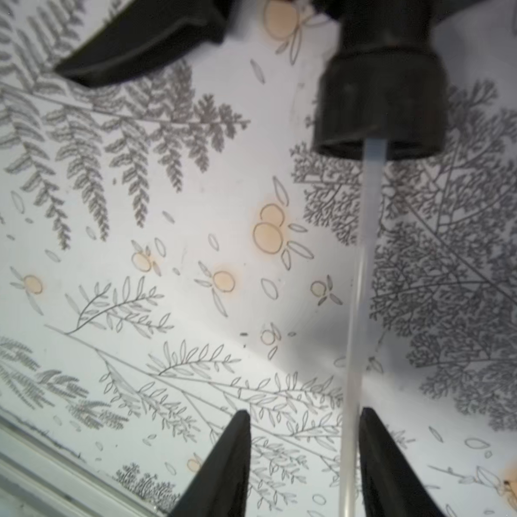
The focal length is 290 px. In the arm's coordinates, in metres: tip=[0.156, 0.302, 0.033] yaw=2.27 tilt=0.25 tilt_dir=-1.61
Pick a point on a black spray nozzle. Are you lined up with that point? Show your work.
Black spray nozzle: pixel (379, 89)
Where the gripper would land: (312, 385)
Gap right in the picture ≈ 0.016 m
Gap up in the picture ≈ 0.091 m
Picture right, in the arm's axes = (cos(yaw), sin(yaw)) = (cos(2.27), sin(2.27)) = (-0.644, 0.765)
Picture up, in the arm's axes = (-sin(yaw), cos(yaw)) = (-0.765, -0.644)
Move = gap right * picture right + gap up * picture up = 0.016 * (-0.644, 0.765) + 0.091 * (-0.765, -0.644) = (-0.080, -0.046) m
Goal = tip + move = (0.156, 0.302) + (-0.080, -0.046) = (0.076, 0.256) m
Distance to move = sqrt((-0.080)^2 + (-0.046)^2) = 0.092 m
Lined up (within 0.02 m)? 0.092 >= 0.02, so no
